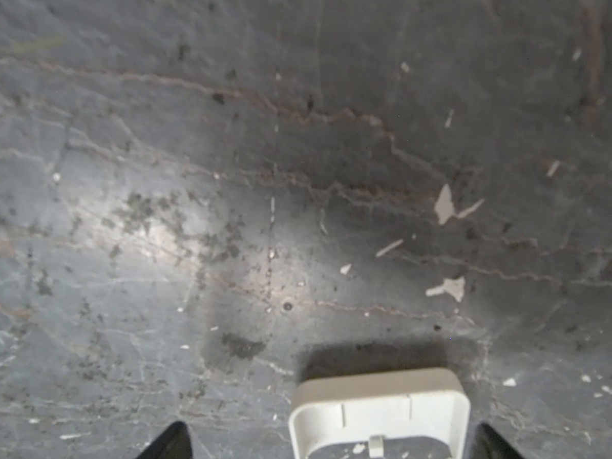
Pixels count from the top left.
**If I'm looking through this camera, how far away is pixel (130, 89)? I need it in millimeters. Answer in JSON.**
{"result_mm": 76}

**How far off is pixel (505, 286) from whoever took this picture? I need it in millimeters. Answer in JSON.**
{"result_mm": 95}

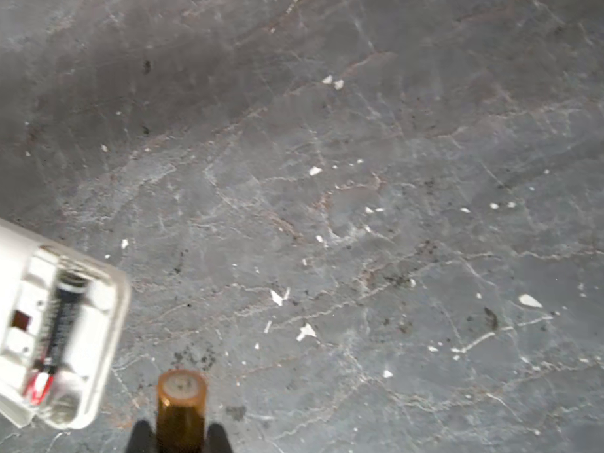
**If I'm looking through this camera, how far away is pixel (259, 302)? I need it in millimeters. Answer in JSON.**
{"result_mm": 280}

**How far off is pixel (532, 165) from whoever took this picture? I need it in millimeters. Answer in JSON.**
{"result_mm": 268}

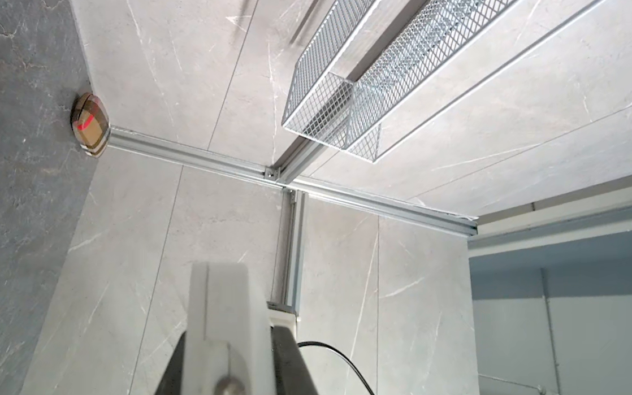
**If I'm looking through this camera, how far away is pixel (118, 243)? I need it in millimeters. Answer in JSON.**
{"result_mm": 767}

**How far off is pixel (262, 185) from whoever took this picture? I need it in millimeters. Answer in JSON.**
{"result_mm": 932}

